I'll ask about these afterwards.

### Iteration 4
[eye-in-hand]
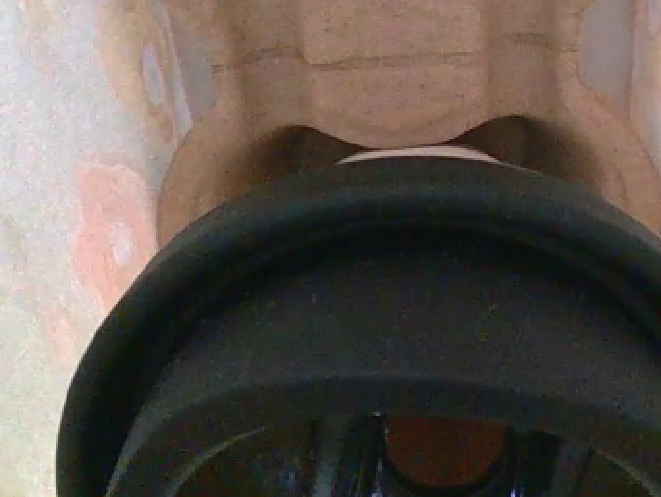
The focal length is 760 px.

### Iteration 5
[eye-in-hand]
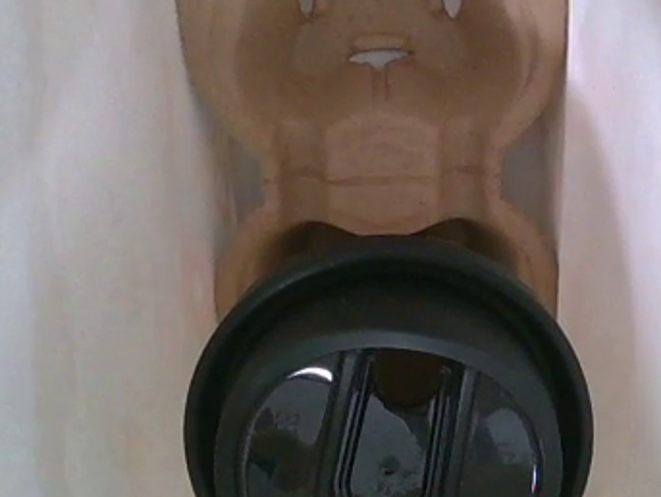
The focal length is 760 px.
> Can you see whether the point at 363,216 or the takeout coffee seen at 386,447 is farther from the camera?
the point at 363,216
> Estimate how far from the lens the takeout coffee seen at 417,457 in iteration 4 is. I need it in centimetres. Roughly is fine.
8 cm
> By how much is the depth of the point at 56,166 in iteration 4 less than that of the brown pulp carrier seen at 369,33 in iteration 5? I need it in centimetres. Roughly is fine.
5 cm
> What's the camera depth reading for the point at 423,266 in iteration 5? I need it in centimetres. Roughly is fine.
15 cm
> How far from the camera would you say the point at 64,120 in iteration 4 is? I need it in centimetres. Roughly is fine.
17 cm
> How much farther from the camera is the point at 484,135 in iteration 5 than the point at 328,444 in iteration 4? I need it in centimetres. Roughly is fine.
14 cm
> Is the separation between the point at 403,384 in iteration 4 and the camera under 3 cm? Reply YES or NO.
NO
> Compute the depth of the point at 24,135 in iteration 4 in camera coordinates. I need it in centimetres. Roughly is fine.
17 cm
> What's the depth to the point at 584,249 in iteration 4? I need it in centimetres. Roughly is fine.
7 cm
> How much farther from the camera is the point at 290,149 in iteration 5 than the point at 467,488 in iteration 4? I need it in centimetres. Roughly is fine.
15 cm
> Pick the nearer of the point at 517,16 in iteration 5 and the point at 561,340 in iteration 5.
the point at 561,340 in iteration 5
